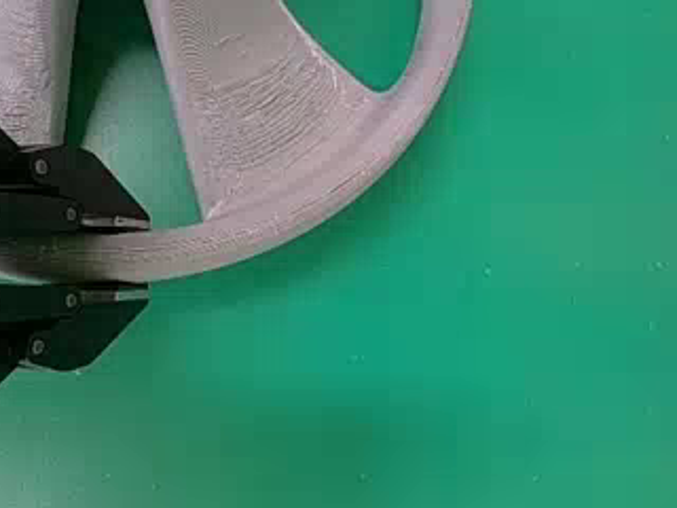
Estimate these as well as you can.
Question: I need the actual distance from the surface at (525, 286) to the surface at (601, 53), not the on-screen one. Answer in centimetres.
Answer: Estimated: 15.4 cm.

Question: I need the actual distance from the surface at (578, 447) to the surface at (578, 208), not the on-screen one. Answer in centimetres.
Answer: Estimated: 13.5 cm.

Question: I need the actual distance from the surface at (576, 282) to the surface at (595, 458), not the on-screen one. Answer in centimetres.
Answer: Estimated: 10.1 cm.

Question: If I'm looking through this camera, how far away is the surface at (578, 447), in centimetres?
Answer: Close to 25.5 cm.

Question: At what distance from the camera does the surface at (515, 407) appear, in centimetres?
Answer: Roughly 24.3 cm.

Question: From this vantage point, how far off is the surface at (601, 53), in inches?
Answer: It's roughly 10.9 in from the lens.

